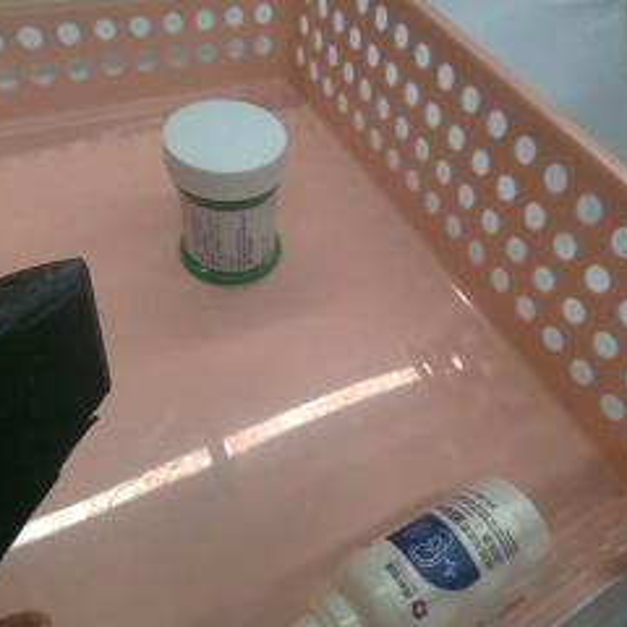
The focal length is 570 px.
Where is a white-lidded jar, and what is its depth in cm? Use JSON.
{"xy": [225, 137], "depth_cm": 18.5}
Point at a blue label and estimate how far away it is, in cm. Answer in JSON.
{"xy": [424, 542], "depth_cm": 14.0}
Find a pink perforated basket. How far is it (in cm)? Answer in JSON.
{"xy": [437, 359], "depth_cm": 21.1}
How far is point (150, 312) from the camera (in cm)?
20.5
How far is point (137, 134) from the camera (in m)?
0.262
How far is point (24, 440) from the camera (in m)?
0.066
